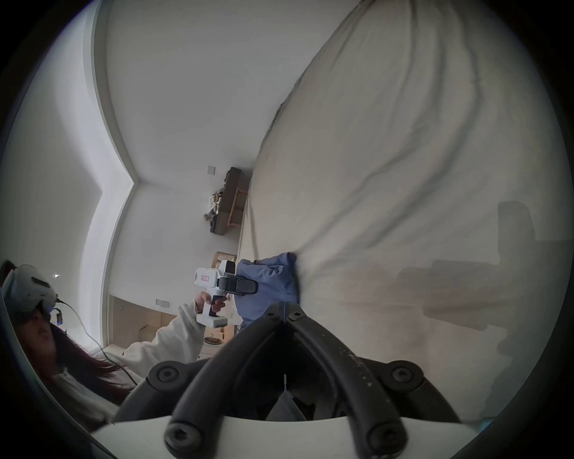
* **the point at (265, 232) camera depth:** 706 millimetres
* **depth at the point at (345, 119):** 321 millimetres
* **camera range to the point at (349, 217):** 261 millimetres
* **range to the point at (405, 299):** 144 millimetres
